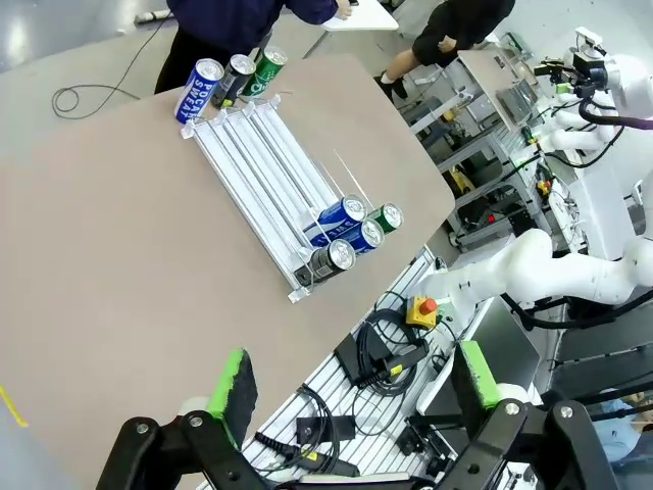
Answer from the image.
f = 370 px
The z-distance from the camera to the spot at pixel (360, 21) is 122.6 centimeters.
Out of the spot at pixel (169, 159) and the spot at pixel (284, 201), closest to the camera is the spot at pixel (169, 159).
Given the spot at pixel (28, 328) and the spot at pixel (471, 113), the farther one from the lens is the spot at pixel (471, 113).
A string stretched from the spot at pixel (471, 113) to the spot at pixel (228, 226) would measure 323.2 centimeters.
